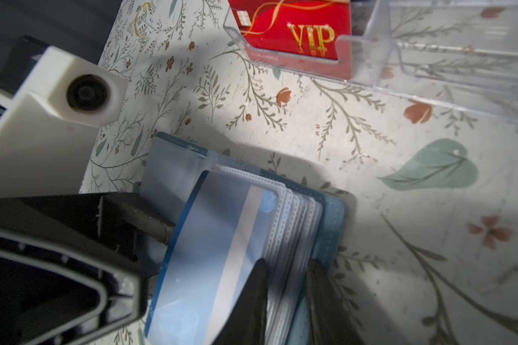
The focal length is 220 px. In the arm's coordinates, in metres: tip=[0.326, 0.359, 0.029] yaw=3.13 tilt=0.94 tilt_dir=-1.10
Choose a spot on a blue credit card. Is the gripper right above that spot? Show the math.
Blue credit card: at (212, 246)
Going straight down, the gripper lands at: (286, 271)
Gap right in the image ≈ -0.035 m
Gap up in the image ≈ 0.010 m
Image right, in the arm's axes = (cos(yaw), sin(yaw)) = (cos(3.13), sin(3.13)) = (-1.000, 0.012)
Image up, in the arm's axes = (-sin(yaw), cos(yaw)) = (-0.012, -1.000)
Move = gap right · image right + gap up · image up = -0.035 · (-1.000, 0.012) + 0.010 · (-0.012, -1.000) = (0.035, -0.010) m
New position = tip + move = (0.326, 0.359) + (0.035, -0.010) = (0.361, 0.349) m
Length of the move = √(0.035² + (-0.010)²) = 0.036 m
Lined up (within 0.02 m)? 0.036 ≥ 0.02, so no
